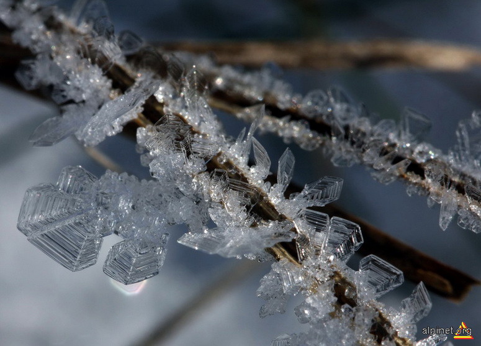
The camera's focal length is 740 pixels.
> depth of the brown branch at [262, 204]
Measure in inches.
Approximately 2.3 inches.
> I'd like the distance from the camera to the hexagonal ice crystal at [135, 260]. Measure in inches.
Approximately 2.3 inches.
